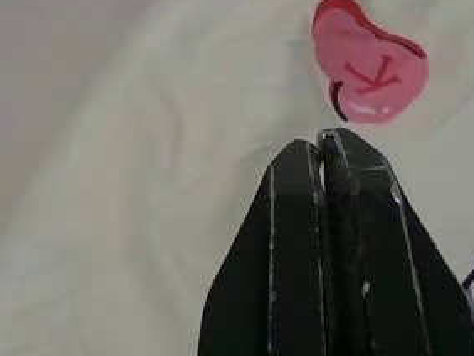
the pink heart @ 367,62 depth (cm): 32.8
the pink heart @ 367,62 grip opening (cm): 5.6
